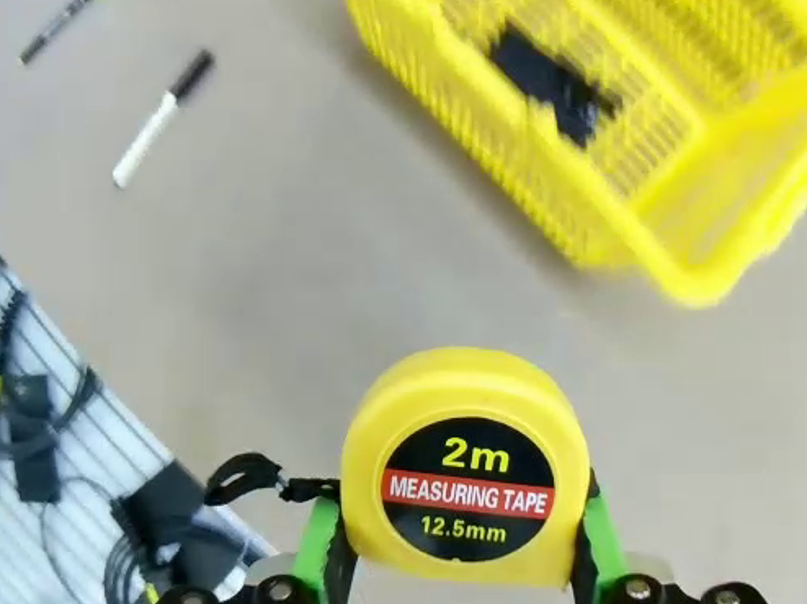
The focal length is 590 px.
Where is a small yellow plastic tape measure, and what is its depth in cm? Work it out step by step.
Pixel: (464, 472)
Edge pixels: (344, 456), (588, 472)
Apparent size = sqrt((588 - 344)**2 + (472 - 456)**2) = 245 px
Physical size ~ 5.1 cm
Depth = focal length * physical size / apparent size = 590 * 5.1 / 245 = 12.3 cm
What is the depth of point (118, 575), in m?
0.559
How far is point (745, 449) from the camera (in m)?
0.511
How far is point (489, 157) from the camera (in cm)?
43.9
